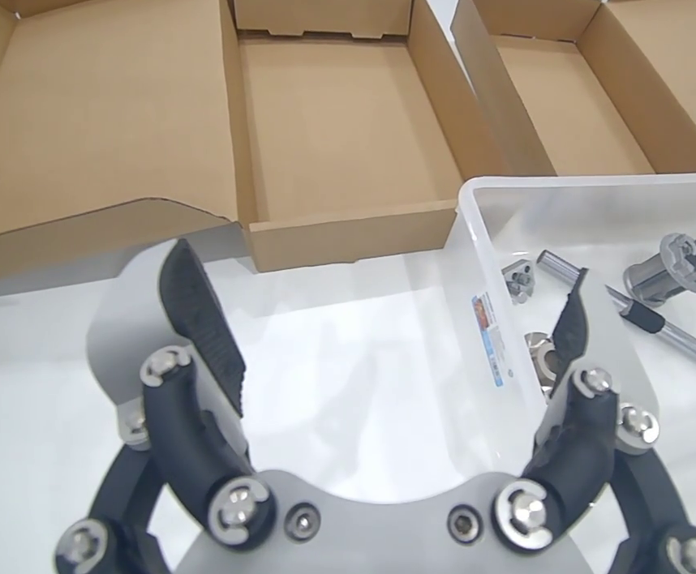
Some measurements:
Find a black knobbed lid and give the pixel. I can't find the black knobbed lid in this picture.
Find the depth of the bin @ column 470, row 196. (in cm) Roughly is fine. Reply in plain English. It's 25 cm away.
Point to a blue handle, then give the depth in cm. This image doesn't seem to have a blue handle in it.
Need depth of point column 628, row 116 from the camera. (in cm) Roughly is fine. Reply in plain English. Its depth is about 45 cm.
How far is point column 626, row 253 from where the picture was taken (cm)? Roughly is fine. Reply in plain English. 37 cm.
